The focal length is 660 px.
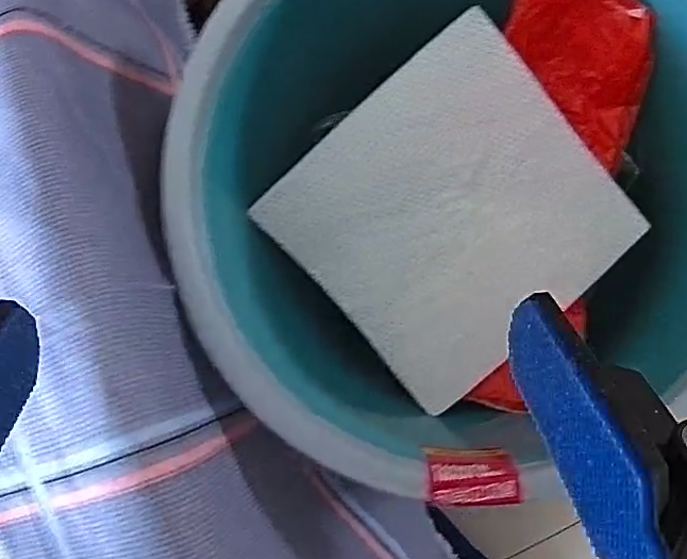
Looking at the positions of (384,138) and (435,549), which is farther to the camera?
(435,549)

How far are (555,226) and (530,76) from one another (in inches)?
2.66

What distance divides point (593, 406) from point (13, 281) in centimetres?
17.5

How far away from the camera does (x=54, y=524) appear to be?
0.604 feet

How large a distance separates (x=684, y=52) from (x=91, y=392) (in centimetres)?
25.3

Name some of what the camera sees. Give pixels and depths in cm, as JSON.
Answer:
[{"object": "red wrapper", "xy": [583, 64], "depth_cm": 26.4}, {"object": "white napkin", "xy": [455, 202], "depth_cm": 28.1}]

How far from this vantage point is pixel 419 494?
8.20 inches

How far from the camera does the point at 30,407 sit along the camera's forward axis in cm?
18.8

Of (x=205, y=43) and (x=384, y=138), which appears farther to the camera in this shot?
(x=384, y=138)

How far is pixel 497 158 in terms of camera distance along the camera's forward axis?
275 millimetres

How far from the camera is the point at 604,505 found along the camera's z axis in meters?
0.08

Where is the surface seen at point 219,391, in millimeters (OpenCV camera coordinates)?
(-43, 41, 228)

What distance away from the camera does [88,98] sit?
0.23 m

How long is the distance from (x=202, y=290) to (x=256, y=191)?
72mm

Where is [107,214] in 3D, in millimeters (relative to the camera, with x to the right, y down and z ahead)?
(-78, -20, 207)

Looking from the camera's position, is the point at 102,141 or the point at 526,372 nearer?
the point at 526,372

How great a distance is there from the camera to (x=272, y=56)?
0.26 meters

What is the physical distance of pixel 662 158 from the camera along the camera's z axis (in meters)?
0.29
